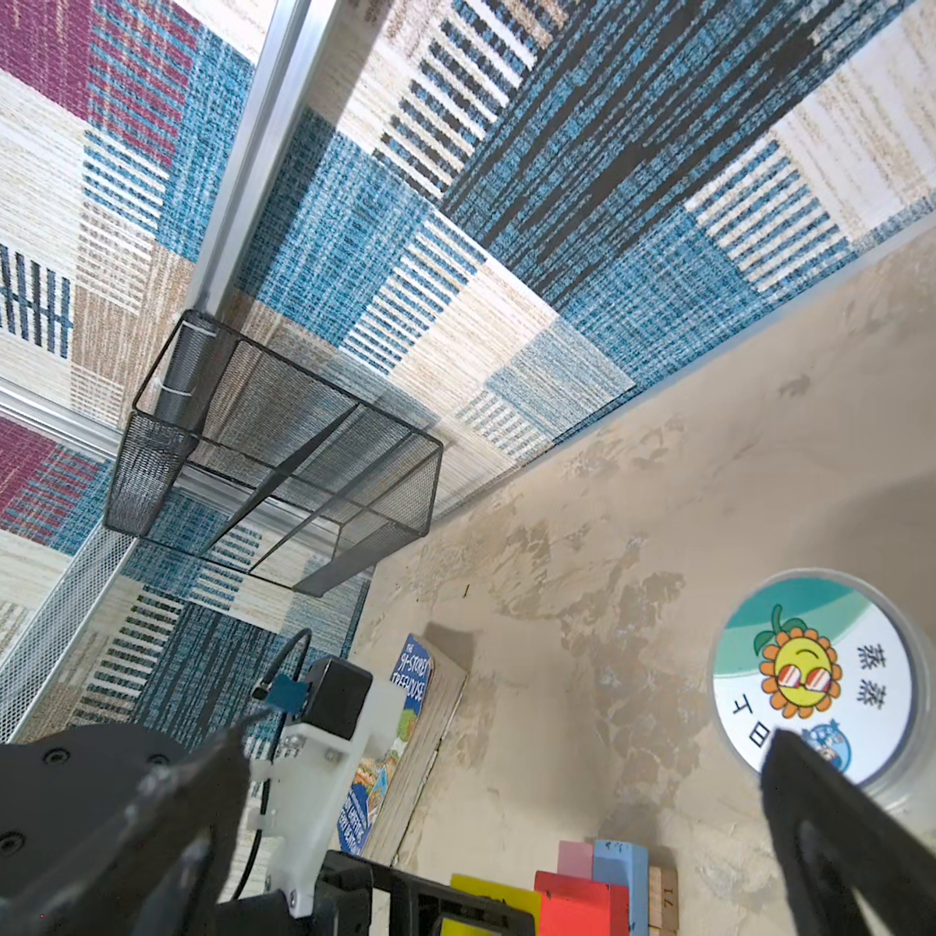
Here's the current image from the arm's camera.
Is the separation between the blue block located at (x=620, y=863) and the tool tip below 17 cm?
no

Are my fingertips within 20 cm of the pink block located at (x=573, y=859)?
no

